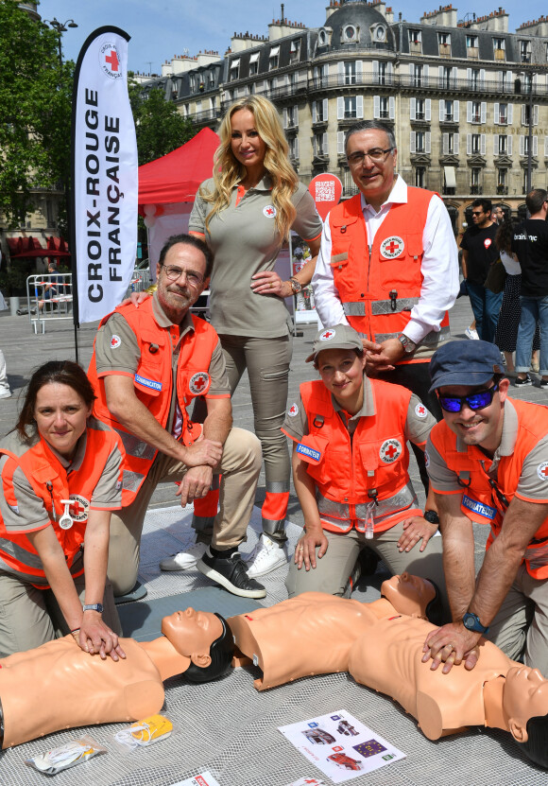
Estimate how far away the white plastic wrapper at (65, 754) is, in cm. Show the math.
Edge pixels: (25, 763), (106, 749)
Physical size ≈ 24.7 cm
Apparent size = √((106 − 25)² + (763 − 749)²) = 82 px
Focal length ≈ 780 px
Depth = focal length × physical size ÷ apparent size = 780 × 24.7 ÷ 82 = 235.0 cm
